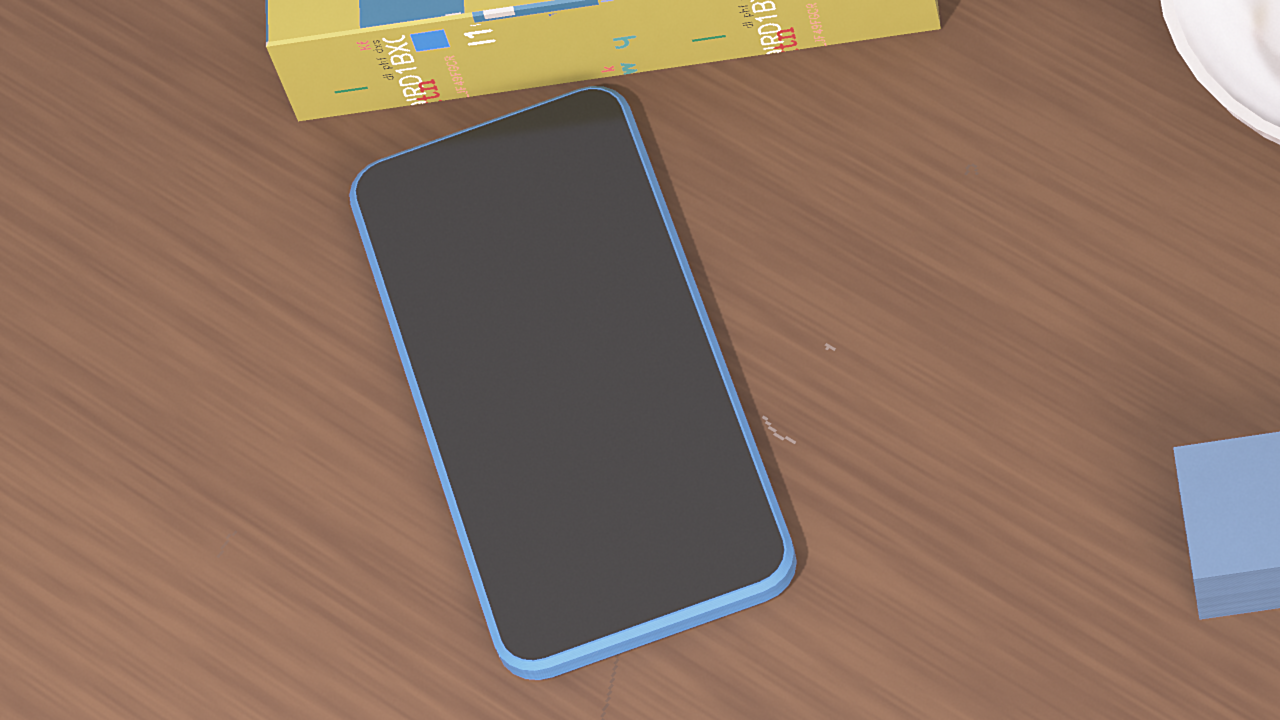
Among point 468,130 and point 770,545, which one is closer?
point 770,545

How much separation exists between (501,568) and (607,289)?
8.0cm

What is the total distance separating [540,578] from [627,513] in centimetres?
2.6

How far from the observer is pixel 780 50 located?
45.31 inches

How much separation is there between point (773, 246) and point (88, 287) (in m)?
0.177

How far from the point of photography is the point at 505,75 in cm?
115.4

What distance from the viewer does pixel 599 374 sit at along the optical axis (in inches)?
43.44

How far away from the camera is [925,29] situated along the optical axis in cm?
114.6

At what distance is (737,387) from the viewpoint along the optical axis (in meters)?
1.104

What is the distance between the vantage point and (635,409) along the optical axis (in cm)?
109.6

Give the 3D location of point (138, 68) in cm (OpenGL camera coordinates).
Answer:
(-13.2, 7.7, -118.5)

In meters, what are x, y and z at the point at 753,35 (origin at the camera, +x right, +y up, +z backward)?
(0.029, 0.083, -1.144)

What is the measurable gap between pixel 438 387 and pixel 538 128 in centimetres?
7.8

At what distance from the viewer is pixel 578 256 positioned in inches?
44.16

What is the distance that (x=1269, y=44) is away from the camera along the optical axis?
1.122 m

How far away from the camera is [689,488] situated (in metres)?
1.083

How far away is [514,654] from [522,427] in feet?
0.203

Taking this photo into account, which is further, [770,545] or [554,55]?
[554,55]

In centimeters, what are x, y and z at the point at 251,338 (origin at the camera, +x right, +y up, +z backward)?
(-9.8, 0.5, -113.6)

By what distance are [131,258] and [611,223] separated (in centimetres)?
12.7
